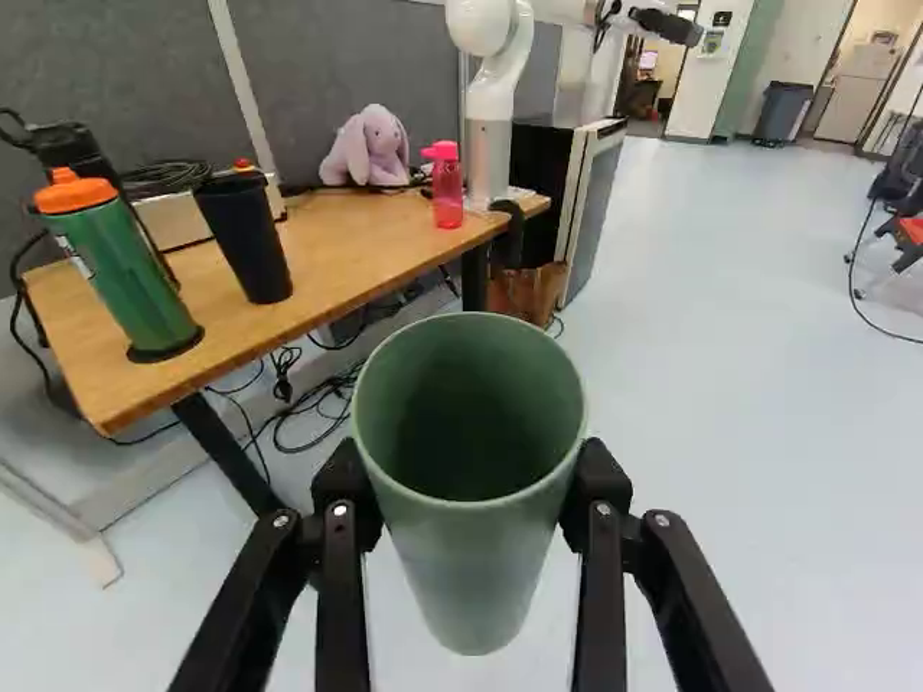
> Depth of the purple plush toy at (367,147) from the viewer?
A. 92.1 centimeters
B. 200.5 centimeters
A. 92.1 centimeters
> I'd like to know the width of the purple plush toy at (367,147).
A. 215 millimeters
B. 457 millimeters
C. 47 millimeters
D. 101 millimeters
A. 215 millimeters
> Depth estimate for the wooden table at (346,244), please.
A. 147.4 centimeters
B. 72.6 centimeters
B. 72.6 centimeters
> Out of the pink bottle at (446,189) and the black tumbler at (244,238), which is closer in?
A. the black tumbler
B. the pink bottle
A. the black tumbler
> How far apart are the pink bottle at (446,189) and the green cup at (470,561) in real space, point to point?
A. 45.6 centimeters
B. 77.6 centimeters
B. 77.6 centimeters
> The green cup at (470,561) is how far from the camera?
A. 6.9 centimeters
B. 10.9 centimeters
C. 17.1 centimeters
B. 10.9 centimeters
